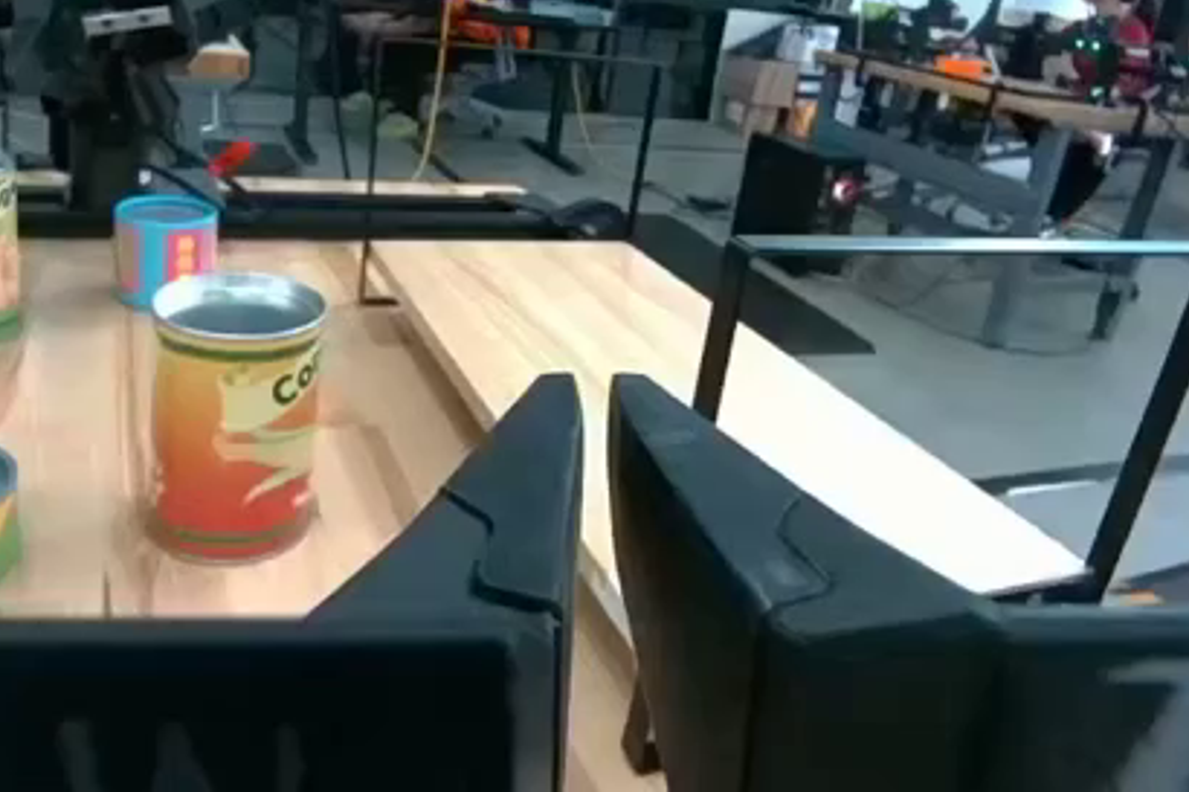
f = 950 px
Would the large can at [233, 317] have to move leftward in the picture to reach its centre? No
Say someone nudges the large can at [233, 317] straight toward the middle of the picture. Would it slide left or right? Right
